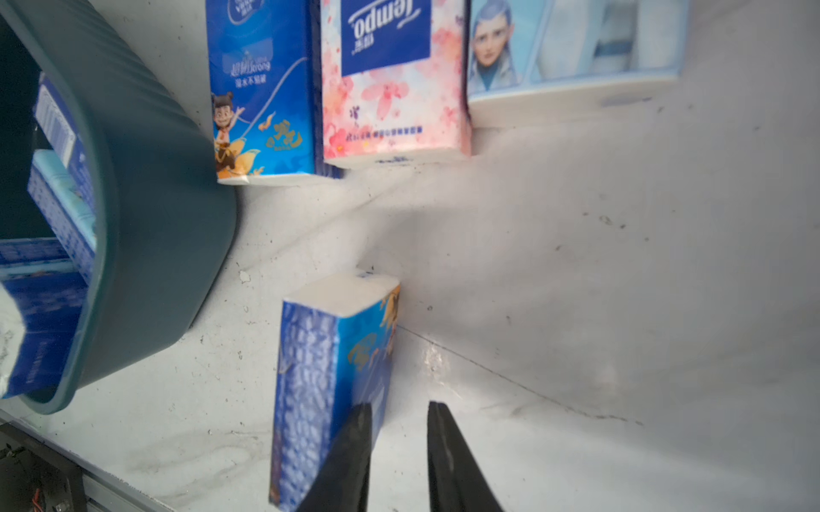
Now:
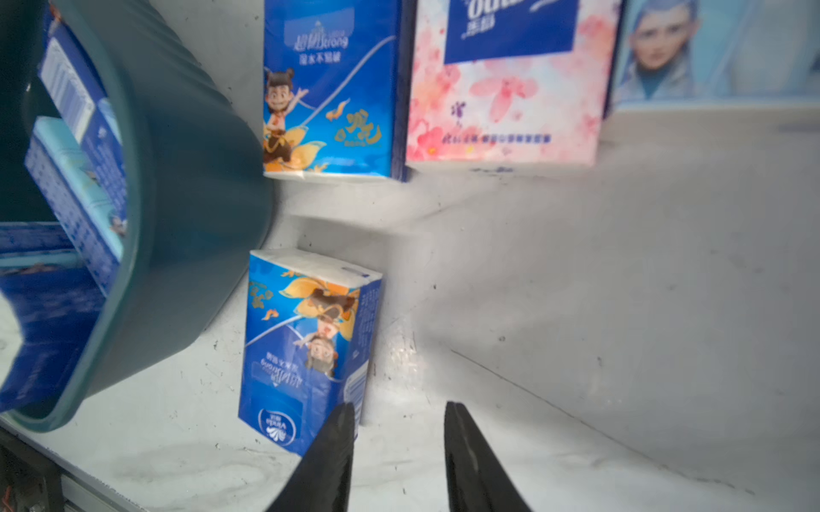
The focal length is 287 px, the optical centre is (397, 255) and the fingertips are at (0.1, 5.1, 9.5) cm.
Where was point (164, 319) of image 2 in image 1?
[145, 311]
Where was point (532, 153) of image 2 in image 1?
[410, 142]
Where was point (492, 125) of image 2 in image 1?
[379, 122]
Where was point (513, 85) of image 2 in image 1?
[391, 88]
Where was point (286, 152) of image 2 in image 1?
[232, 161]
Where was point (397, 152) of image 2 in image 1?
[320, 152]
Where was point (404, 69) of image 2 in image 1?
[318, 83]
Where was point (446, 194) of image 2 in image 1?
[374, 185]
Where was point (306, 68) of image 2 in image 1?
[241, 90]
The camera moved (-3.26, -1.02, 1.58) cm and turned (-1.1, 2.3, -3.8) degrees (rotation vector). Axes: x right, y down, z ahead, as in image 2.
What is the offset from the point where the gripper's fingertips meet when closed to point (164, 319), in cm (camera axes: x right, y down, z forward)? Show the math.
Same point in image 1: (145, 311)
Lens distortion: small
Without the rotation = (145, 311) rotated by (1.1, -2.3, 3.8) degrees = (122, 290)
Shift in x = 122 - 164 = -42 px
Pixels from centre = 122 - 397 = -275 px
Depth = (focal length * move right - pixels from centre * move ahead) / shift = (287 * (-3.26) - (-275) * 1.58) / (-42) = (-935.62 - (-434.5)) / (-42) = -501.12 / (-42) = 11.9 cm
Right of the camera: about -9.7 cm
Down from the camera: about 2.5 cm
Offset = (right, down, depth) - fingertips = (-9.7, 2.5, 11.9) - (0.1, 5.1, 9.5) = (-9.8, -2.6, 2.4) cm
Between the fingers? no
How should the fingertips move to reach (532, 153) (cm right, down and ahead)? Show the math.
Same point in image 1: (410, 142)
Lens distortion: small
Without the rotation = (410, 142) rotated by (1.1, -2.3, 3.8) degrees = (406, 137)
Shift in x = 406 - 532 = -126 px
Pixels from centre = 406 - 397 = 9 px
Depth = (focal length * move right - pixels from centre * move ahead) / shift = (287 * (-3.26) - 9 * 1.58) / (-126) = (-935.62 - 14.22) / (-126) = -949.84 / (-126) = 7.5 cm
Right of the camera: about 3.6 cm
Down from the camera: about -2.5 cm
Offset = (right, down, depth) - fingertips = (3.6, -2.5, 7.5) - (0.1, 5.1, 9.5) = (3.5, -7.6, -2.0) cm
Between the fingers? no
